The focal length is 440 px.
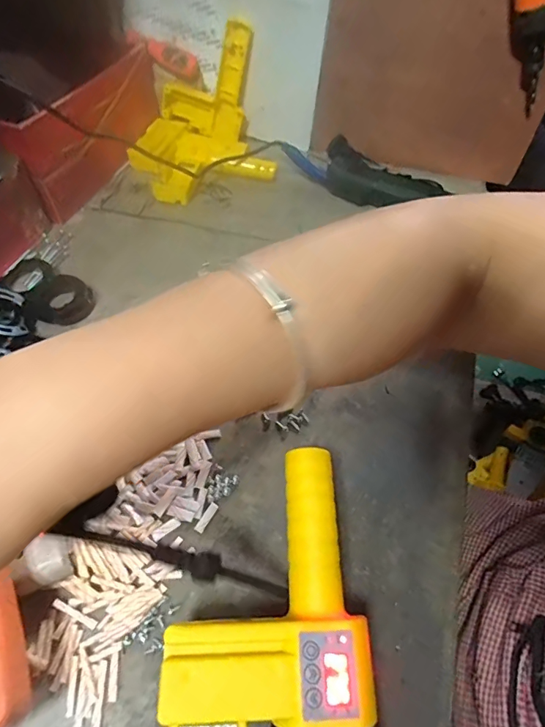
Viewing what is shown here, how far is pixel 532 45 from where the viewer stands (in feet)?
1.528

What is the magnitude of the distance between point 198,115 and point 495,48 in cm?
39.6

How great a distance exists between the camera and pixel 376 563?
31.3cm

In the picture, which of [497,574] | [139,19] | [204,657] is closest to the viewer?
[204,657]

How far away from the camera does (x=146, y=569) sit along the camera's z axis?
0.305 m

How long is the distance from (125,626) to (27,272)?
37.7cm

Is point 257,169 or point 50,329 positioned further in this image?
point 257,169

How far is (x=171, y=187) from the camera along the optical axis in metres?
0.570

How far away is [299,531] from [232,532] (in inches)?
2.81

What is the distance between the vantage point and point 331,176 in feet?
1.913

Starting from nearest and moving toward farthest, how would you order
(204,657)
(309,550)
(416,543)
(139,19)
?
1. (204,657)
2. (309,550)
3. (416,543)
4. (139,19)

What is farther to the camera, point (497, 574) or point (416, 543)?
point (497, 574)

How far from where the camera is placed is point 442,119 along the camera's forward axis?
649mm

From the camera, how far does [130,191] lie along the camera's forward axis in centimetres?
58.1

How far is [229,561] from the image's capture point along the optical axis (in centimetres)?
31.1

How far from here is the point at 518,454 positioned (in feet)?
3.726

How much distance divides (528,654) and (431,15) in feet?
2.256

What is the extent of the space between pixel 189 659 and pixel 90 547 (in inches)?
4.69

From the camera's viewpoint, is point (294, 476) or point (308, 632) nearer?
point (308, 632)

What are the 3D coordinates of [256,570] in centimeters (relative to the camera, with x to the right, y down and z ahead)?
(-1.1, 14.6, 30.7)

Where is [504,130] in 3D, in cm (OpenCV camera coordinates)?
(32.5, -32.6, 61.0)

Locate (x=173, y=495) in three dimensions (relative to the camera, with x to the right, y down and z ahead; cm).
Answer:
(-7.6, 10.2, 33.6)

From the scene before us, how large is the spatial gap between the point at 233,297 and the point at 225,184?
48.9cm
